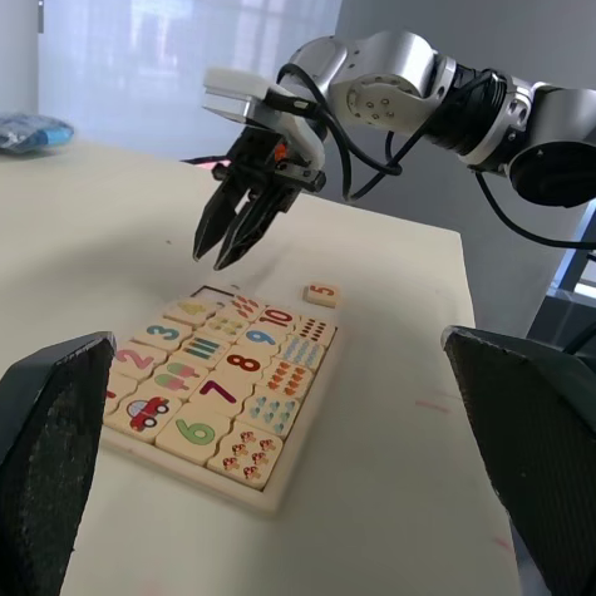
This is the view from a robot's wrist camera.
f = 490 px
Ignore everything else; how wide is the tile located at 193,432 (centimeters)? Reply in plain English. About 2.6 centimetres across.
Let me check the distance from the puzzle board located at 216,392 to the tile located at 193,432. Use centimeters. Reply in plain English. Close to 3.6 centimetres.
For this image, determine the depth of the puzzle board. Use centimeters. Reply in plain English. Maybe 27.6 centimetres.
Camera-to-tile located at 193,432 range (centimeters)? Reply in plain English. It's 24.5 centimetres away.
